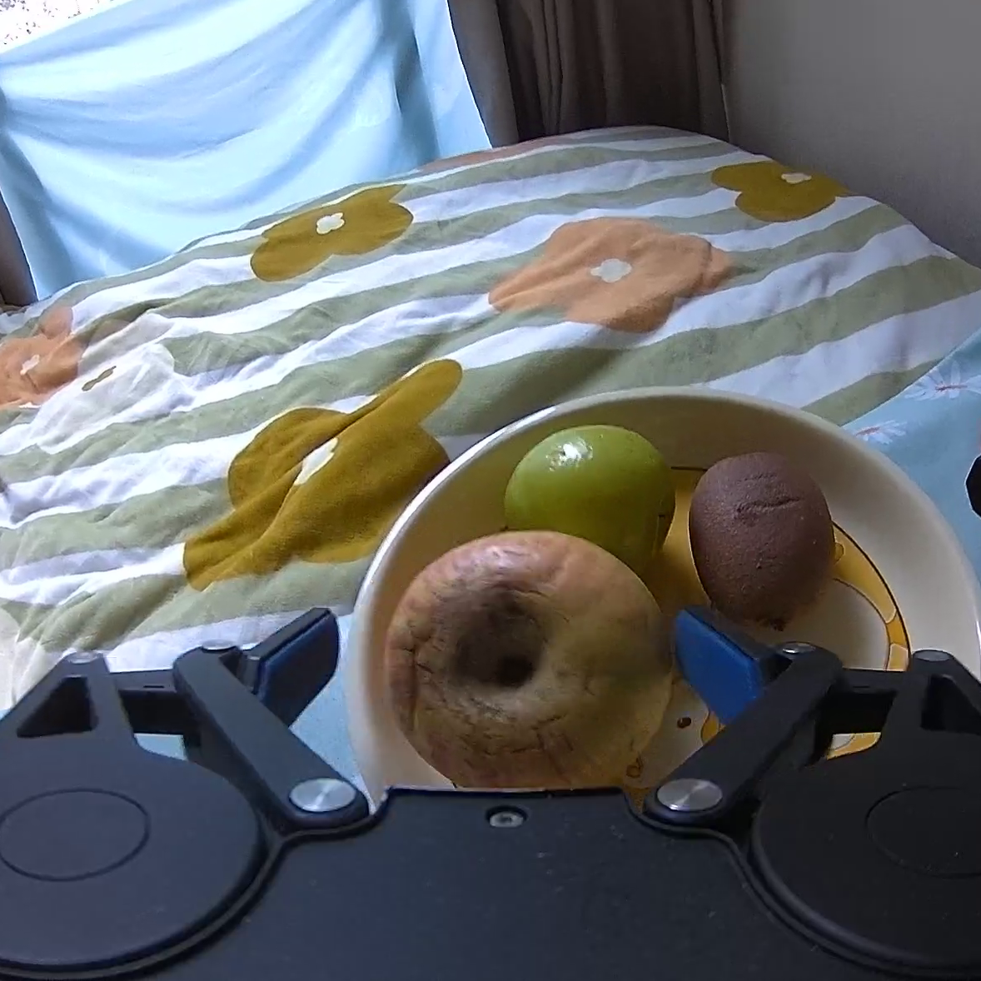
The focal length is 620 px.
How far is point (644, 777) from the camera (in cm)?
16.3
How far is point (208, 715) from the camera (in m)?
0.08
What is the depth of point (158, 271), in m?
0.91
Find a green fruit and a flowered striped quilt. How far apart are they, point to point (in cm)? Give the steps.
Green fruit: pixel (597, 482), depth ~ 18.8 cm
Flowered striped quilt: pixel (148, 464), depth ~ 61.7 cm
Difference in the image plane ~ 43.0 cm
Depth difference = 61.7 - 18.8 = 42.9 cm
Total distance = sqrt(difference in the image plane**2 + depth difference**2) = sqrt(43.0**2 + 42.9**2) = 60.7 cm
